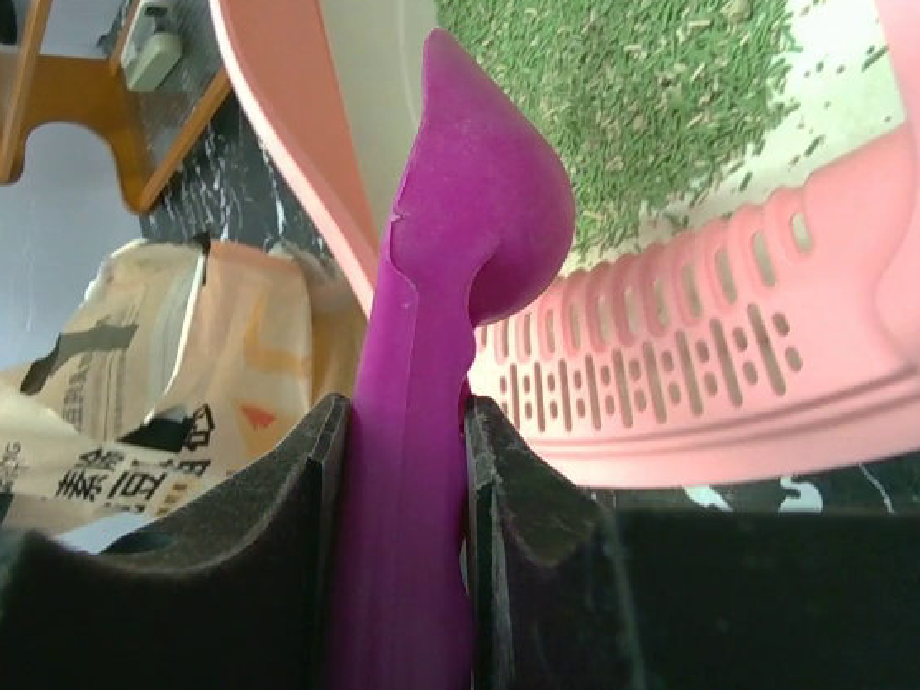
If the clean litter seen at <620, 22> were pushed sideways toward the image's middle, would it go right or left? left
If one person said the clean litter seen at <620, 22> is left of the purple scoop seen at <479, 203> and another said the purple scoop seen at <479, 203> is left of the clean litter seen at <620, 22>, which claim would be right, the first claim or the second claim? the second claim
Relative to the purple scoop seen at <479, 203>, does the clean litter seen at <620, 22> belong to the foreground or the background of the shot? the background
